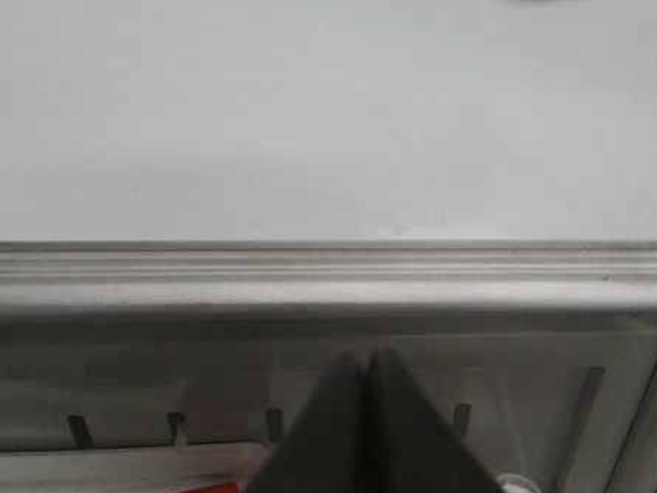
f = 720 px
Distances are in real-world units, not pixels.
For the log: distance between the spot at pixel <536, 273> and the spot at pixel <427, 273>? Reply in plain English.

The segment joining the spot at pixel <536, 273> and the spot at pixel <427, 273> has a length of 31 mm.

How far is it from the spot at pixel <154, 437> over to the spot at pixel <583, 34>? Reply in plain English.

The distance of the spot at pixel <154, 437> from the spot at pixel <583, 34> is about 247 mm.

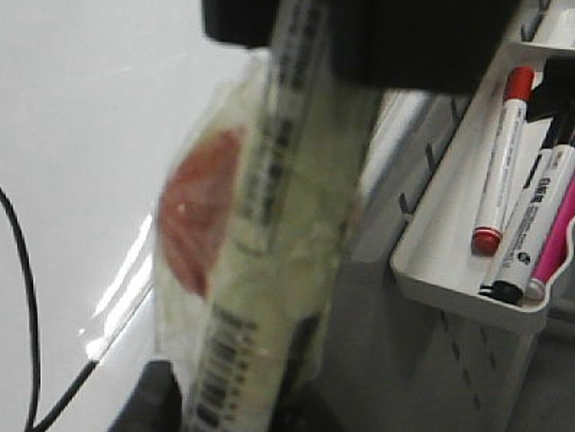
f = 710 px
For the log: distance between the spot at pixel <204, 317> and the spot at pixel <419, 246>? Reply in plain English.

The segment joining the spot at pixel <204, 317> and the spot at pixel <419, 246> has a length of 353 mm.

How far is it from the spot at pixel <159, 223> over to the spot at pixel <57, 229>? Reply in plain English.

The distance of the spot at pixel <159, 223> from the spot at pixel <57, 229> is about 130 mm.

